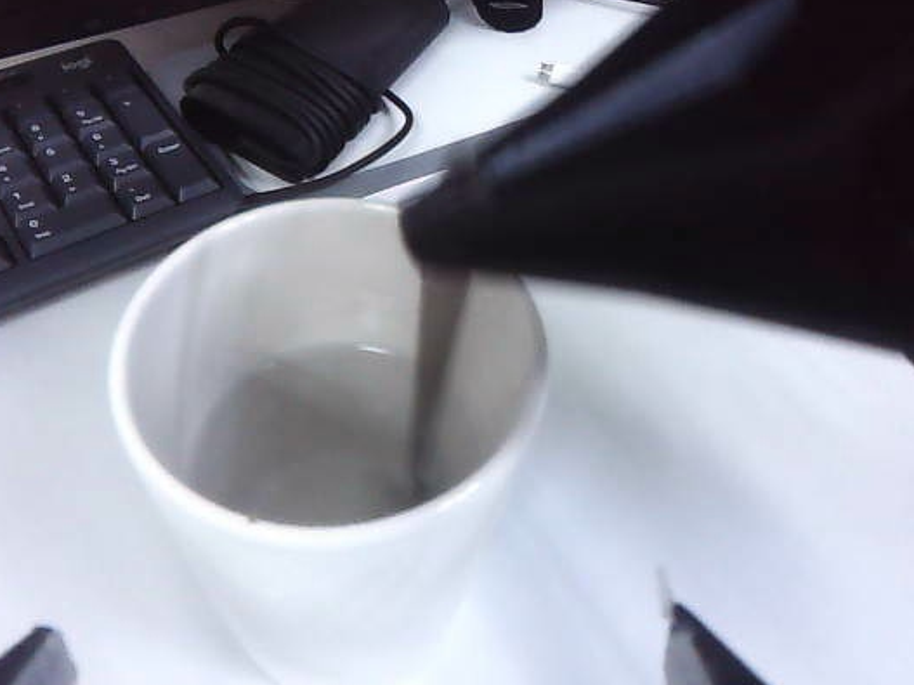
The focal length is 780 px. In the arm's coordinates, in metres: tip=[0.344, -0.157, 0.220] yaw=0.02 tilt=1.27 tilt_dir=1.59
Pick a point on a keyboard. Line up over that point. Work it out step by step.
Keyboard: pixel (7, 169)
Going straight down, the gripper lands: below the image
Offset right in the image ~ -0.162 m
Offset up in the image ~ 0.220 m
Image right, in the arm's axes = (cos(yaw), sin(yaw)) = (cos(0.02), sin(0.02)) = (1.000, 0.020)
Image up, in the arm's axes = (-sin(yaw), cos(yaw)) = (-0.020, 1.000)
Move = offset right * image right + offset up * image up = -0.162 * (1.000, 0.020) + 0.220 * (-0.020, 1.000) = (-0.166, 0.217) m
New position = tip + move = (0.344, -0.157) + (-0.166, 0.217) = (0.178, 0.060) m
Distance to move = sqrt((-0.166)**2 + 0.217**2) = 0.273 m
Already lined up (within 0.02 m)? 0.273 >= 0.02, so no
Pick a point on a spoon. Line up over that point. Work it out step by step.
Spoon: pixel (436, 378)
Going straight down, the gripper lands: below the image
Offset right in the image ~ 0.010 m
Offset up in the image ~ 0.092 m
Image right, in the arm's axes = (cos(yaw), sin(yaw)) = (cos(0.02), sin(0.02)) = (1.000, 0.020)
Image up, in the arm's axes = (-sin(yaw), cos(yaw)) = (-0.020, 1.000)
Move = offset right * image right + offset up * image up = 0.010 * (1.000, 0.020) + 0.092 * (-0.020, 1.000) = (0.008, 0.092) m
New position = tip + move = (0.344, -0.157) + (0.008, 0.092) = (0.352, -0.065) m
Distance to move = sqrt(0.008**2 + 0.092**2) = 0.092 m
Already lined up (within 0.02 m)? 0.092 >= 0.02, so no
